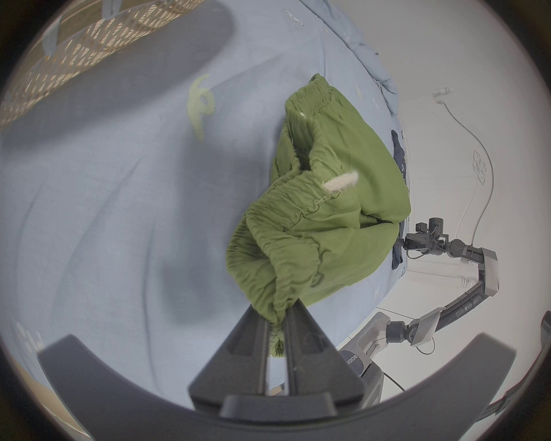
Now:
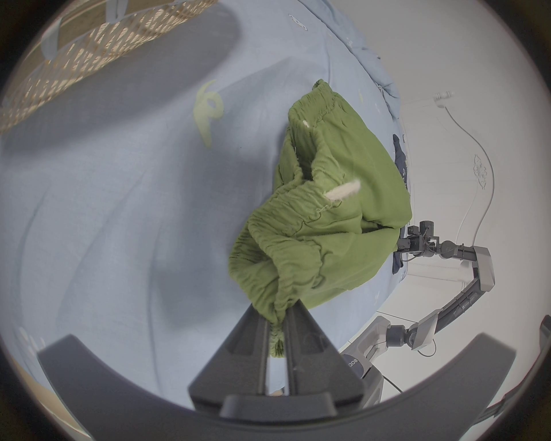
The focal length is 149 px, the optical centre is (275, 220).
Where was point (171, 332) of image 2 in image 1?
[168, 327]
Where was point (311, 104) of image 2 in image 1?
[307, 97]
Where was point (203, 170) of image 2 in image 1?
[198, 162]
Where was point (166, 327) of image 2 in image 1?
[162, 322]
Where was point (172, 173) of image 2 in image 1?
[168, 165]
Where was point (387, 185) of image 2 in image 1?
[385, 178]
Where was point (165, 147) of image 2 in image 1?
[161, 139]
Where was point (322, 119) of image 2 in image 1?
[319, 112]
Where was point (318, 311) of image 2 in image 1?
[317, 307]
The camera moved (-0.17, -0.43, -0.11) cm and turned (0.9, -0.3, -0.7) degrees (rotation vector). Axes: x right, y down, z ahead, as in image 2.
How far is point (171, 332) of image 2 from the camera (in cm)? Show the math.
Same point in image 1: (168, 327)
Lens distortion: too large to triangulate
Depth ≈ 7.0 cm
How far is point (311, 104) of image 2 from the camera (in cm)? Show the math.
Same point in image 1: (307, 97)
Lens distortion: too large to triangulate
Depth ≈ 13.0 cm
